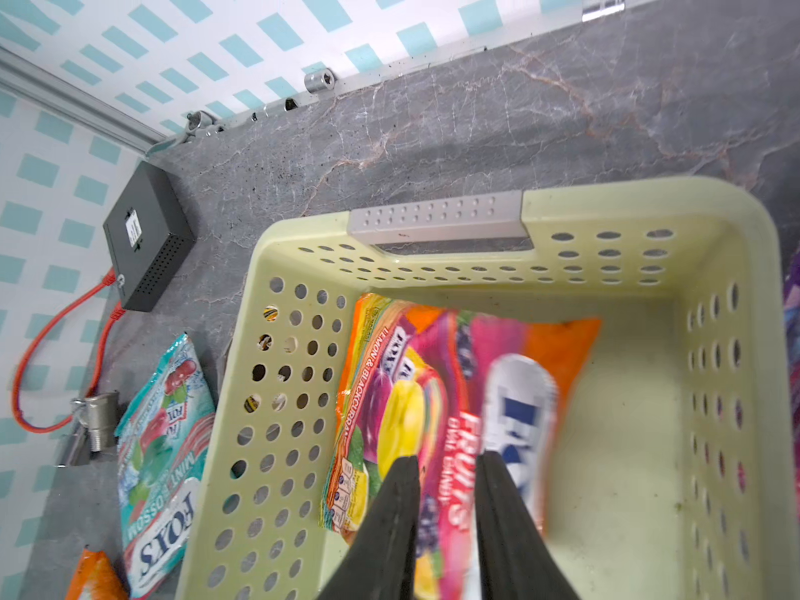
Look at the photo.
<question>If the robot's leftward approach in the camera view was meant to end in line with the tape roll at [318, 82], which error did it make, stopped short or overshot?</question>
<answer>stopped short</answer>
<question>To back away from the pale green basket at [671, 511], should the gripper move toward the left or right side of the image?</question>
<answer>left</answer>
